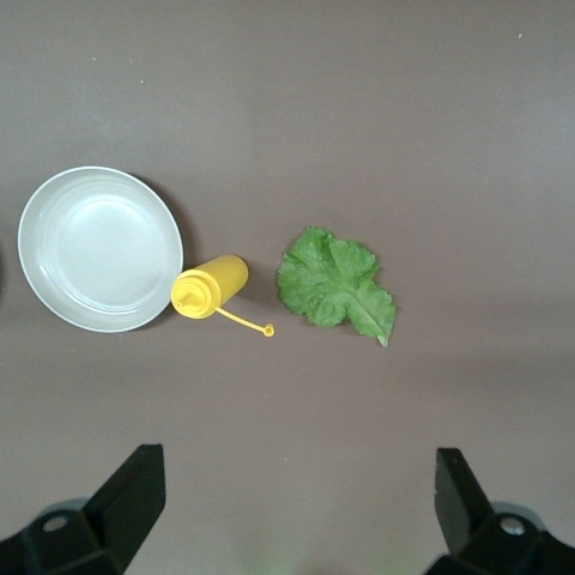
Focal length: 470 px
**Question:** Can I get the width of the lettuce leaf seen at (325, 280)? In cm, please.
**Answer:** 14 cm

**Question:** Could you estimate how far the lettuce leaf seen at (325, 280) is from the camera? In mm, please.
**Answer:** 564 mm

